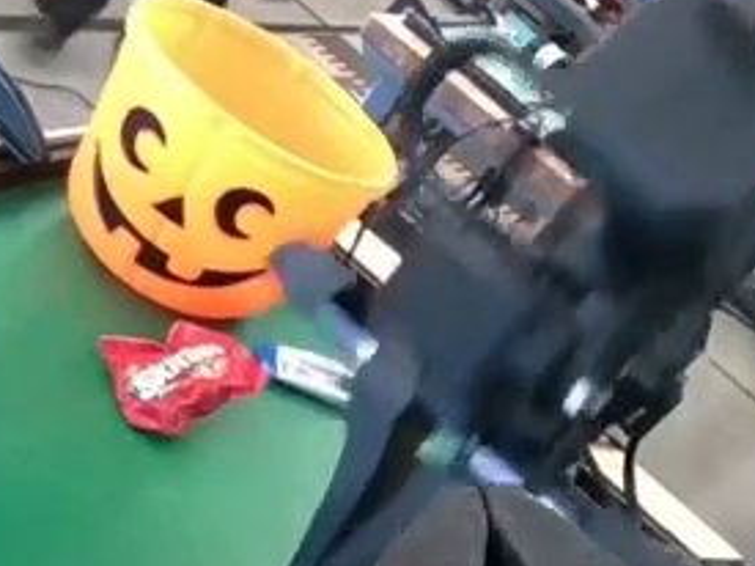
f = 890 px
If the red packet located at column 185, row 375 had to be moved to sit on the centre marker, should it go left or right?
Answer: right
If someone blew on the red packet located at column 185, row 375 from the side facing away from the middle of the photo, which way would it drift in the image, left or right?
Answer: right
